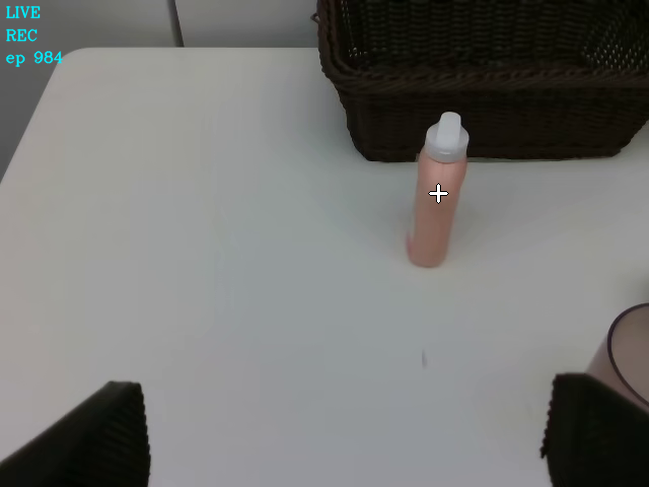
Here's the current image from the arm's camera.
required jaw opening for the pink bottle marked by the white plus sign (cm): 2.8
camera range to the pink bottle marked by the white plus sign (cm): 40.7
